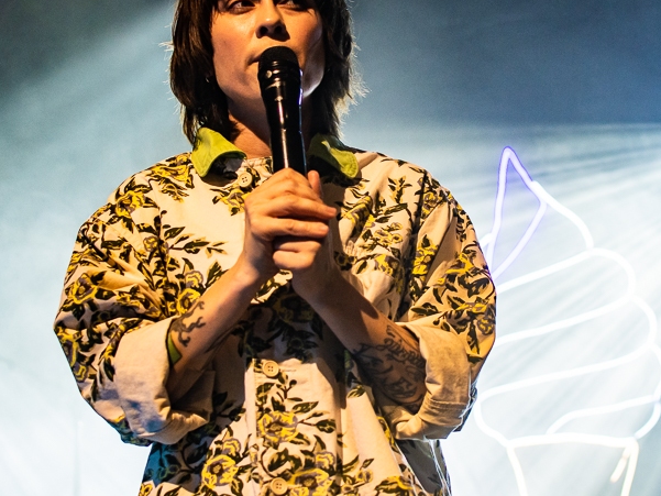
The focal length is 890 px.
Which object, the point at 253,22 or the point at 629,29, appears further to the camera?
the point at 629,29

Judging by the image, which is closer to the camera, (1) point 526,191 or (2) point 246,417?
(2) point 246,417

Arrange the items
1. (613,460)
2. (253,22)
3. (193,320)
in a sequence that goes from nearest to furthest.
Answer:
(193,320) → (253,22) → (613,460)

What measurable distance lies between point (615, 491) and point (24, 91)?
283 centimetres

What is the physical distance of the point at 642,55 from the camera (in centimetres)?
372

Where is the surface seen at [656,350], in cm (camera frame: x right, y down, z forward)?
(124, 39, 338)

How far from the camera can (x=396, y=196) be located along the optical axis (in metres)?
1.01

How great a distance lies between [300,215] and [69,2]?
3.37 meters

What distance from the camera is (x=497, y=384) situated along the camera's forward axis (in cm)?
334

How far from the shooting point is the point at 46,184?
12.0 feet

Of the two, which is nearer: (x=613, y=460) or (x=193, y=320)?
(x=193, y=320)

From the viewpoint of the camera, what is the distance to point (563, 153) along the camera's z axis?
3.58 m

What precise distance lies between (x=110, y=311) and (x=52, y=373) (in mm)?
2823

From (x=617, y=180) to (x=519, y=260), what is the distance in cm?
55

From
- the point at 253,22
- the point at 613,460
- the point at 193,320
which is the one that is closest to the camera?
the point at 193,320

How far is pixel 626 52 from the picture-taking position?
3.72 metres

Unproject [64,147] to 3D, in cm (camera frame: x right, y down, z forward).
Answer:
(-111, -42, 370)

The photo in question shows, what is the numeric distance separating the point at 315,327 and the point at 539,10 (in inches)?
127

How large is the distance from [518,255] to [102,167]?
1.73 meters

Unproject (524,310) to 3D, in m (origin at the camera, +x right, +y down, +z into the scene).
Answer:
(0.74, 0.24, 3.40)

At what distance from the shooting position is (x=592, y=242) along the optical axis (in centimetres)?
348

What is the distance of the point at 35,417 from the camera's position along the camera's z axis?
3463 millimetres

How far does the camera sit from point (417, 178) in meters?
1.03
